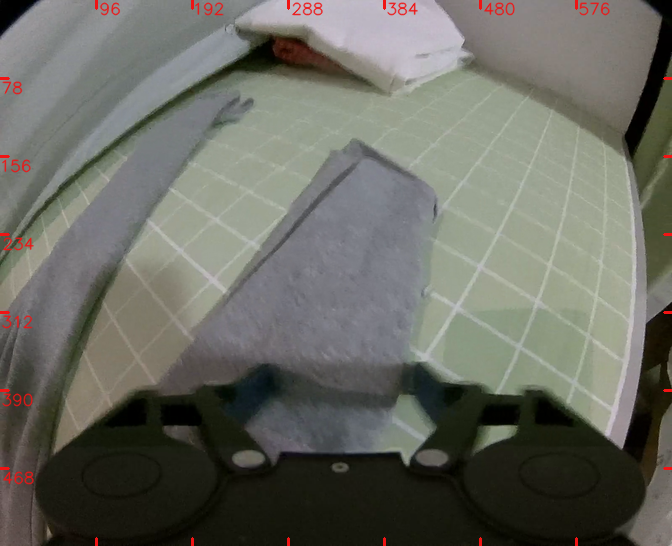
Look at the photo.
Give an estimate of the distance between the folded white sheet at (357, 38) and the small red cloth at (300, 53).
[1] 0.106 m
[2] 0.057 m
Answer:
1
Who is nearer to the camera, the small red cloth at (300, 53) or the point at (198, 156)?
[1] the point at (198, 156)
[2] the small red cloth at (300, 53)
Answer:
1
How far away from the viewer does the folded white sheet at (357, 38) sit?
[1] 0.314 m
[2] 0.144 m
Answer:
1
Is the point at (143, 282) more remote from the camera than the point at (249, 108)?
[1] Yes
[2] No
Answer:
2
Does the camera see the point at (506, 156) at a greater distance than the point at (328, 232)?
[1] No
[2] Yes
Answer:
2
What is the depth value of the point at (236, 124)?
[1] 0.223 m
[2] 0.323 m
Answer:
2
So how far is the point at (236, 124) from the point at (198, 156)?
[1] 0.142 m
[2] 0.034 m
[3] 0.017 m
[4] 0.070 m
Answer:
4
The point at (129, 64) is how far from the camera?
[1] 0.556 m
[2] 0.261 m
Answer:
2
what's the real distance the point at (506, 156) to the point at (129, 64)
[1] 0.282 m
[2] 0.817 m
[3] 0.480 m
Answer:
3
